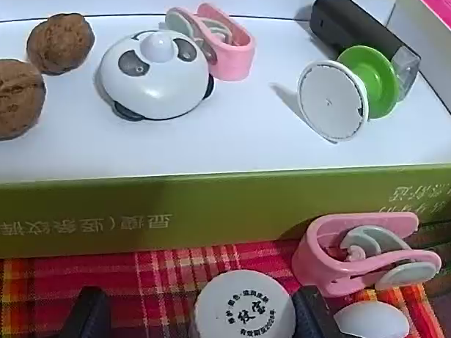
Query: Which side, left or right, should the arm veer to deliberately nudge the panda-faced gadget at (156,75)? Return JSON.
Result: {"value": "left"}
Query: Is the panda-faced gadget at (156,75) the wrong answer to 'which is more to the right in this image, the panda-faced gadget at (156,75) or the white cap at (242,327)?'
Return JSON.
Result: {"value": "yes"}
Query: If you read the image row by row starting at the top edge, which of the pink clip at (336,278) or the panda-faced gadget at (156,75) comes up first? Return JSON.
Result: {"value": "the panda-faced gadget"}
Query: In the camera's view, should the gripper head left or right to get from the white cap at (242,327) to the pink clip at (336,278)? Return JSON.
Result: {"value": "right"}
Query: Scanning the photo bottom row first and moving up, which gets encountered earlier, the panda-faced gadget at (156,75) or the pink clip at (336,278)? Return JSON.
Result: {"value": "the pink clip"}
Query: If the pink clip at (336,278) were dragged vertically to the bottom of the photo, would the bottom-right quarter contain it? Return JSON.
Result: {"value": "yes"}
